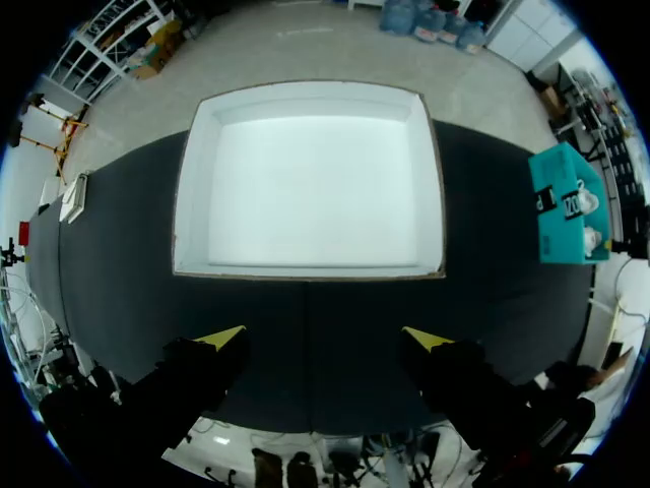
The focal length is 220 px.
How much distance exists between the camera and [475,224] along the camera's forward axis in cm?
35.0

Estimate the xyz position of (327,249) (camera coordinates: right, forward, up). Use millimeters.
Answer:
(3, 351, 0)

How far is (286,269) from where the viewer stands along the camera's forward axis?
1.070ft

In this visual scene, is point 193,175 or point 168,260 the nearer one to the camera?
point 193,175

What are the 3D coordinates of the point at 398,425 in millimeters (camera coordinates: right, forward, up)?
(168, 349, -406)

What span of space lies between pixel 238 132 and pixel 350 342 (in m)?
0.450

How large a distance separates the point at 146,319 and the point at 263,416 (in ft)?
1.145

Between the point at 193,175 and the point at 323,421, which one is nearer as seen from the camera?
the point at 193,175

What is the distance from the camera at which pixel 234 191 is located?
35.3cm

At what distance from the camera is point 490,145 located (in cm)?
35.1

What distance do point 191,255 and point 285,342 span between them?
218mm

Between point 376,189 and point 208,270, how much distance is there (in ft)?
0.972

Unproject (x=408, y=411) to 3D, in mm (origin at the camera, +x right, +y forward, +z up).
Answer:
(184, 349, -358)

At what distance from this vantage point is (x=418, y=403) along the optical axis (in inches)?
13.73

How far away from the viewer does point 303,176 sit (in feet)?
1.158

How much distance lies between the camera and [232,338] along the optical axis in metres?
0.086

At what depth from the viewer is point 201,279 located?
13.92 inches

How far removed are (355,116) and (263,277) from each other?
333mm

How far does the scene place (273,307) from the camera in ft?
1.155

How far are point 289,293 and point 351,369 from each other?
183mm
